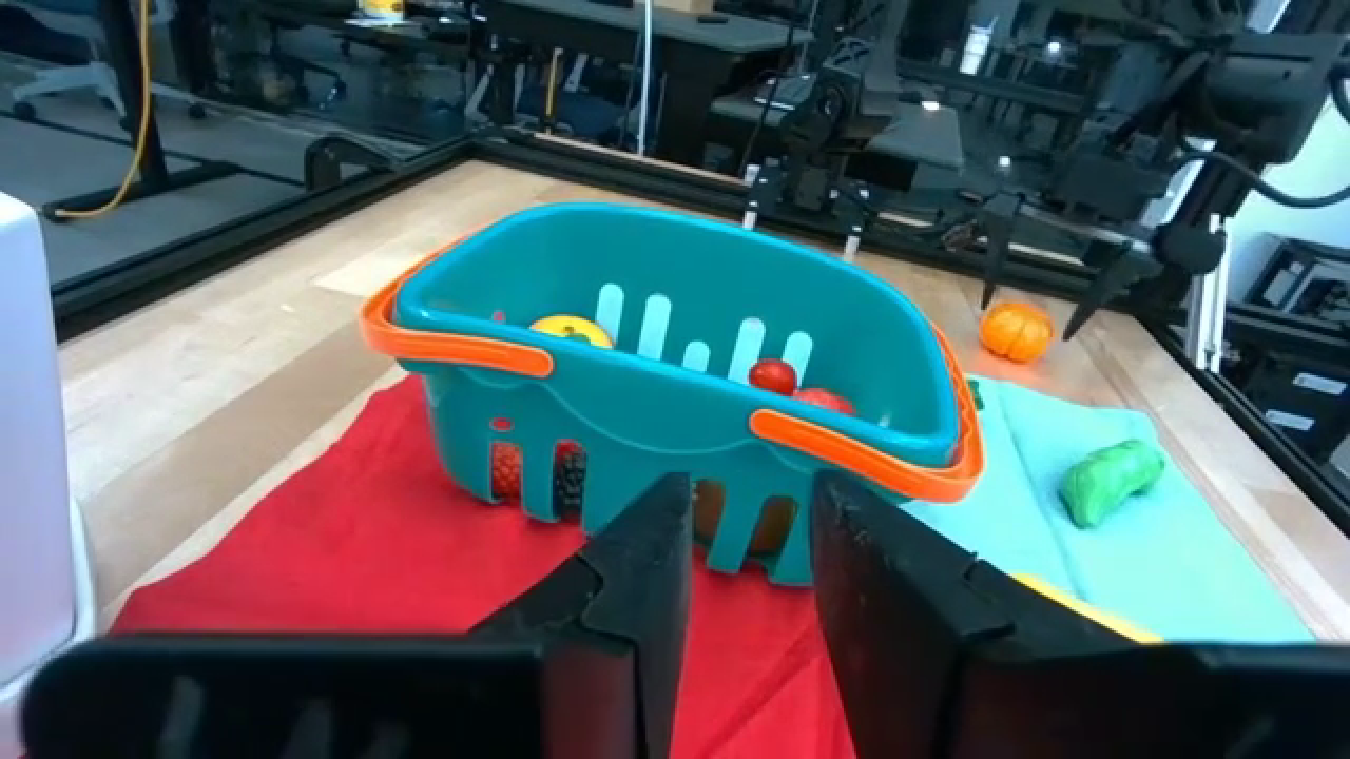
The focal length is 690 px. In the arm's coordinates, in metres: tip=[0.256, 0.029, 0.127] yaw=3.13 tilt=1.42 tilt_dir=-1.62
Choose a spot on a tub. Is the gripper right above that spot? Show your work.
Tub: pixel (676, 391)
Spot straight below the gripper: below the picture
Offset right in the picture ≈ -0.003 m
Offset up in the picture ≈ 0.109 m
Picture right, in the arm's axes = (cos(yaw), sin(yaw)) = (cos(3.13), sin(3.13)) = (-1.000, 0.012)
Picture up, in the arm's axes = (-sin(yaw), cos(yaw)) = (-0.012, -1.000)
Move = offset right × picture right + offset up × picture up = -0.003 × (-1.000, 0.012) + 0.109 × (-0.012, -1.000) = (0.002, -0.109) m
Target = tip + move = (0.256, 0.029) + (0.002, -0.109) = (0.258, -0.080) m
Distance to move = √(0.002² + (-0.109)²) = 0.109 m
Lined up (within 0.02 m)? 0.109 ≥ 0.02, so no
